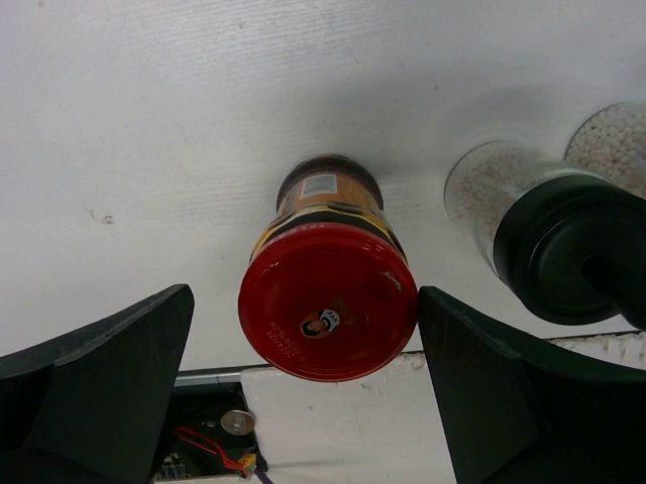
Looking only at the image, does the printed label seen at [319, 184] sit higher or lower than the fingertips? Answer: Higher.
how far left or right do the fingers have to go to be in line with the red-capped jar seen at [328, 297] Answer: 9 mm right.
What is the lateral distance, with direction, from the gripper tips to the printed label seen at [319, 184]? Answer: 5 mm right.
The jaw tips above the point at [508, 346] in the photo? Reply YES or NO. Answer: YES.
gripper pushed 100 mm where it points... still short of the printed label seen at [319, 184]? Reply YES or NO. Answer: NO.
